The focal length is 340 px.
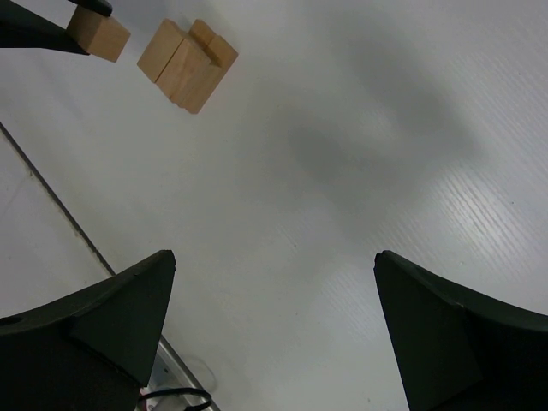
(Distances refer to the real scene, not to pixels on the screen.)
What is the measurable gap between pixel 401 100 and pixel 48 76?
41.3 centimetres

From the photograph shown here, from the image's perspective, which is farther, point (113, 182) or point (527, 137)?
point (113, 182)

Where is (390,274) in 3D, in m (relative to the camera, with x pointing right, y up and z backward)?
(0.043, -0.025, -0.131)

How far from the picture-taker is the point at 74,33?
8.83 inches

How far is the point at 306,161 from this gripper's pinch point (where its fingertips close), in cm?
18.7

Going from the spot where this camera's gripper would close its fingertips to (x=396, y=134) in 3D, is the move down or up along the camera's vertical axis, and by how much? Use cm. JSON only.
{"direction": "up", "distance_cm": 8.6}

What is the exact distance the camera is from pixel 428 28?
262mm

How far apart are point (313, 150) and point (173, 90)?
0.458 ft

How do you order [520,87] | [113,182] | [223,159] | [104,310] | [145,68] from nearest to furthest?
1. [104,310]
2. [520,87]
3. [145,68]
4. [223,159]
5. [113,182]

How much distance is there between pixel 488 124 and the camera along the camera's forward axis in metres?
0.26

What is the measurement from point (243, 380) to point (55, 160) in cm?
37.4

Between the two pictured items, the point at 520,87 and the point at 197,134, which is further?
the point at 197,134

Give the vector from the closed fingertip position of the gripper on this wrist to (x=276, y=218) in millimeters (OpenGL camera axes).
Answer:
(-2, 12, -198)

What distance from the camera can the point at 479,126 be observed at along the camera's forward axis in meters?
0.27

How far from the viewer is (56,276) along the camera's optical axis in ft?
1.60

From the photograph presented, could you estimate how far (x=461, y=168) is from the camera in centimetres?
27.6

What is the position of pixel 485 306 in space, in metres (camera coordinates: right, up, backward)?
(0.052, -0.024, -0.084)

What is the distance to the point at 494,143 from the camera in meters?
0.26

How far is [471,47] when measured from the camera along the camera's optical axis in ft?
0.84

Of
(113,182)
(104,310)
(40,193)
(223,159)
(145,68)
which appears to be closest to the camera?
(104,310)

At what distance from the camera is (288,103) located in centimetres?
31.4

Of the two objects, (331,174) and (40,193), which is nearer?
(331,174)

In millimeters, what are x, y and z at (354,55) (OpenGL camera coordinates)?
(63, 131, -285)

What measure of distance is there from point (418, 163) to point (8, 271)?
0.61 m

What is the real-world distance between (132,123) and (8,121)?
0.21 meters

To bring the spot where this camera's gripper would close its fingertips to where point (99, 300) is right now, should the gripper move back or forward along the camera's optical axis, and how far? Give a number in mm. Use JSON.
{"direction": "back", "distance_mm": 60}

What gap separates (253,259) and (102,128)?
0.24 metres
